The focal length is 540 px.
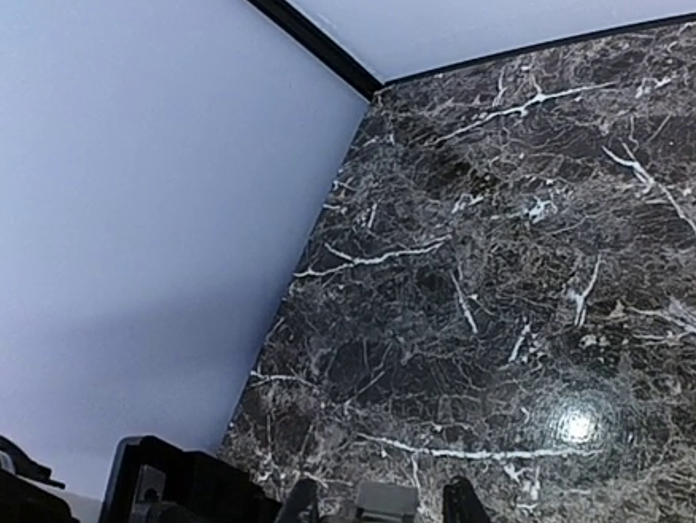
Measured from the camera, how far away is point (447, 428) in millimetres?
501

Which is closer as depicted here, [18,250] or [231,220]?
[18,250]

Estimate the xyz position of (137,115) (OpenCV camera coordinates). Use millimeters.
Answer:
(-300, -202, 712)

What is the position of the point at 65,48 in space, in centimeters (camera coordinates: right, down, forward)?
(-39.1, -28.3, 63.9)

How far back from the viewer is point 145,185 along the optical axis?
0.727m

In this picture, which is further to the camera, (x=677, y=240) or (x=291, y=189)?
(x=291, y=189)

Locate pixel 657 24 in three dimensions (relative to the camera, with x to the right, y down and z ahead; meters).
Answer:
(0.353, -0.268, 0.511)

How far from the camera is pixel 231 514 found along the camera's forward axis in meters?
0.173

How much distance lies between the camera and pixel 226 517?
17.1cm

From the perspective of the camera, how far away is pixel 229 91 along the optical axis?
0.799 metres

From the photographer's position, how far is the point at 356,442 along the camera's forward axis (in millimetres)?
578

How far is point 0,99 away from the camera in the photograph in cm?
59.0

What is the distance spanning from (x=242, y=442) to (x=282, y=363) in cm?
12.7

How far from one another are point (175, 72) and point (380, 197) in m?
0.356

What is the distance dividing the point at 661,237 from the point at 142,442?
43.1cm

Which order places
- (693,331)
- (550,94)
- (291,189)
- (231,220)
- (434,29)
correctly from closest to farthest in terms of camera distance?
(693,331) → (550,94) → (434,29) → (231,220) → (291,189)

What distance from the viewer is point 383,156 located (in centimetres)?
79.4

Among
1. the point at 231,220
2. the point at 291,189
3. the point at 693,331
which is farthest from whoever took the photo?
the point at 291,189

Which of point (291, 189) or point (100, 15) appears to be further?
point (291, 189)

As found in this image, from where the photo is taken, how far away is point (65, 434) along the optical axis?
66.4cm

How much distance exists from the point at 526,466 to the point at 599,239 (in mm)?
216

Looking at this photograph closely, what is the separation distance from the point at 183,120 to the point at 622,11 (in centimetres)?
61.5

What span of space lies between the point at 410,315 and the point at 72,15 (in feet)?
1.987
